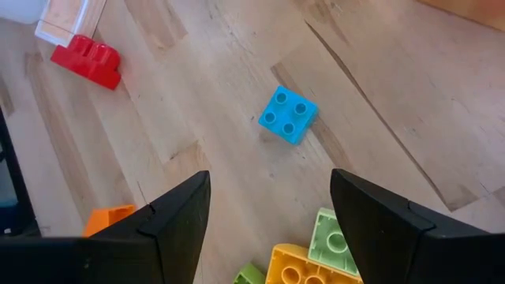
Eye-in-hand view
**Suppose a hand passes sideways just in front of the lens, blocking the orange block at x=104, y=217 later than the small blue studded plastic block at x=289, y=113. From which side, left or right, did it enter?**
right

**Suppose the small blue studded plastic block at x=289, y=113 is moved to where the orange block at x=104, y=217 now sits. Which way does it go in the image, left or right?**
left

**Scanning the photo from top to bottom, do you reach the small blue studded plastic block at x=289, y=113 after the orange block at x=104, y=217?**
no

